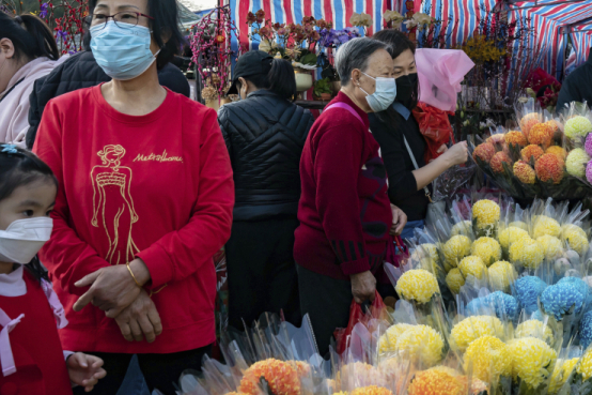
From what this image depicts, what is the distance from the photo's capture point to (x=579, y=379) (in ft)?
3.22

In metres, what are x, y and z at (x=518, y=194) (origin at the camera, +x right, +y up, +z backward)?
(0.90, 0.01, -2.54)

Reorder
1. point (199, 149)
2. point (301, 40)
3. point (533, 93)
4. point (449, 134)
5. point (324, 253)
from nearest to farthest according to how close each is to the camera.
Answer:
point (199, 149)
point (324, 253)
point (449, 134)
point (301, 40)
point (533, 93)

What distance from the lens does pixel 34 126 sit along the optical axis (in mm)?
2049

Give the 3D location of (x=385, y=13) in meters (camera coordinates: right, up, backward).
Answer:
(0.79, 1.62, -5.68)

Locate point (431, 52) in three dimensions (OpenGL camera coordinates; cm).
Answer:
(73, 78, -348)

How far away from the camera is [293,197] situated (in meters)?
3.07

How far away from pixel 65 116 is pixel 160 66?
34 centimetres

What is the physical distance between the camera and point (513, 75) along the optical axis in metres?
7.18

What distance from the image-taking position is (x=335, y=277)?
2.25 metres

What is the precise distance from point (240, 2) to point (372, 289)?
3.75 metres

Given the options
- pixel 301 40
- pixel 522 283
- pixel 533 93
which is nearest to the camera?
pixel 522 283

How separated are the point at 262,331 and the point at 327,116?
4.29ft

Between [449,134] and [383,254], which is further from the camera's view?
[449,134]

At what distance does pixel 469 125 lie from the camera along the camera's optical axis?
17.0 ft

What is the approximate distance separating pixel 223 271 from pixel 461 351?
2.53 m

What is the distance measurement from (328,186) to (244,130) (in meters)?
0.97

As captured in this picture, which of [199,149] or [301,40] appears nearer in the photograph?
[199,149]

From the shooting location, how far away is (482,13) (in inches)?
330

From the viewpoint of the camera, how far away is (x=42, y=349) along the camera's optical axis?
1309 millimetres

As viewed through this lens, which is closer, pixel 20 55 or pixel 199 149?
pixel 199 149

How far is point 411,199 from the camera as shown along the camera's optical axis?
254cm

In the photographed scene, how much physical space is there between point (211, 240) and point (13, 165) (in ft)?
1.53
